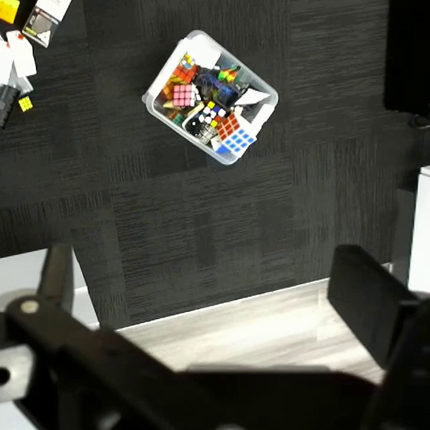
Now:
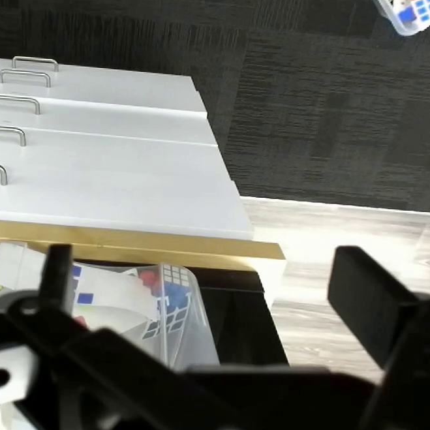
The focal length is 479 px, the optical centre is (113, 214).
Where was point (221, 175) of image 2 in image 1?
hidden
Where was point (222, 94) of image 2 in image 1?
[106, 243]
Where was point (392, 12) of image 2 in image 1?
[211, 151]
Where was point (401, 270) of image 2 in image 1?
[316, 334]
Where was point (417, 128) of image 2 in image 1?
[274, 220]
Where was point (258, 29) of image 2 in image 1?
[115, 185]
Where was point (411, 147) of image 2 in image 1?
[276, 235]
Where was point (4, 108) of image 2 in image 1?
out of view
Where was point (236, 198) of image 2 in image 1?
hidden
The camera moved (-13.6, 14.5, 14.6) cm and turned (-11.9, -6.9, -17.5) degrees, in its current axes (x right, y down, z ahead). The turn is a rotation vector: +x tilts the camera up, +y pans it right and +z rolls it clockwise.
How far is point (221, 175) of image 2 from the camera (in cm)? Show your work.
Same point in image 1: hidden, so can't triangulate
Depth by eye ≈ 76.8 cm
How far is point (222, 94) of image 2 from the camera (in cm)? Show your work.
Same point in image 1: (106, 243)
Lens distortion: small
Corrected for the turn = (106, 243) rotated by (11.9, 6.9, 17.5) degrees = (170, 150)
Disparity in y = 150 - 94 = 56 px
Pixels from centre = 150 - 214 = -64 px
Depth = (focal length · move down - pixels from centre · move ahead) / disparity = (479 · 14.5 - (-64) · 14.6) / 56 = (6945.5 - (-934.4)) / 56 = 7879.9 / 56 = 140.7 cm
